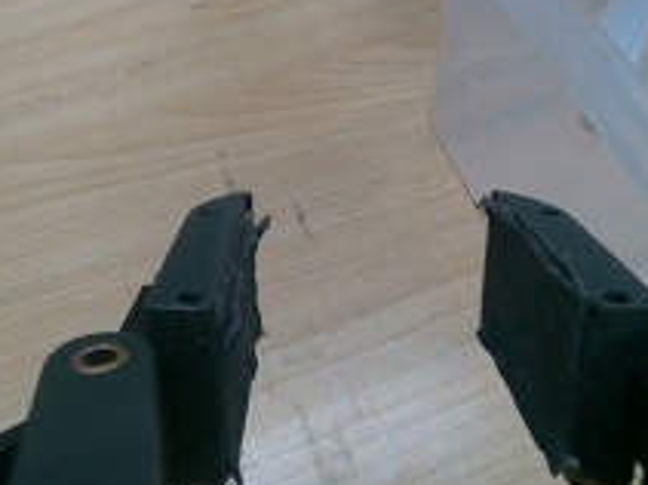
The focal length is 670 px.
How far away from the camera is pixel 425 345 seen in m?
0.212

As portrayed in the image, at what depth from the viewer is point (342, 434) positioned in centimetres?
20.0

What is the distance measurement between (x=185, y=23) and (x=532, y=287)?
0.234 metres

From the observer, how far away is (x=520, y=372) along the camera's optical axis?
0.095m

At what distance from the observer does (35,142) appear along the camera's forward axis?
255 millimetres

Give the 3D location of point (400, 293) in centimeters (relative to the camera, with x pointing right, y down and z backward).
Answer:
(2.5, 1.6, -22.0)

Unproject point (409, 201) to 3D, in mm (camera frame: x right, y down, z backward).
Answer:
(30, -15, -236)

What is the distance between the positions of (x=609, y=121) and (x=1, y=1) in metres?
0.273

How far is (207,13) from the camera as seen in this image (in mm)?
284

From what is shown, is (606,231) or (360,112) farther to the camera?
(360,112)

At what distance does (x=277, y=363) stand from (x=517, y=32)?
0.398 feet

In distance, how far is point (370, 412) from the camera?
203 millimetres

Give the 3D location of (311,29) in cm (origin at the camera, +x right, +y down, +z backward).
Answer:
(-0.5, -9.0, -27.7)

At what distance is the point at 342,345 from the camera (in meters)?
0.213

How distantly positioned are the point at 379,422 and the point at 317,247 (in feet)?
0.202

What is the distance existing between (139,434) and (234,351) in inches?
1.01

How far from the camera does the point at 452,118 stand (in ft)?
0.776

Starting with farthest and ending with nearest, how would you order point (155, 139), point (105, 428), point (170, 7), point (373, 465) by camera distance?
point (170, 7), point (155, 139), point (373, 465), point (105, 428)

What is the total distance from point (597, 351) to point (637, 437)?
1.1cm

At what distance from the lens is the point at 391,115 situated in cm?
25.4

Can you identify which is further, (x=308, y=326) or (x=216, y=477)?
(x=308, y=326)

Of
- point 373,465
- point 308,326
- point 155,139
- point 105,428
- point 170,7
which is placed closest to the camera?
point 105,428

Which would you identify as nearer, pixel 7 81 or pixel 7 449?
pixel 7 449
